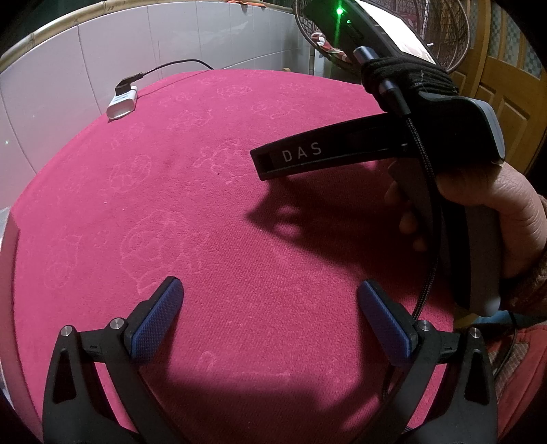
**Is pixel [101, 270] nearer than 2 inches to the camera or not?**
No.

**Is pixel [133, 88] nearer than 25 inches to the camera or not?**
Yes.

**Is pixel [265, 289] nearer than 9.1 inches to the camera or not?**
Yes.

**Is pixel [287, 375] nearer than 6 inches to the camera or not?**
Yes.

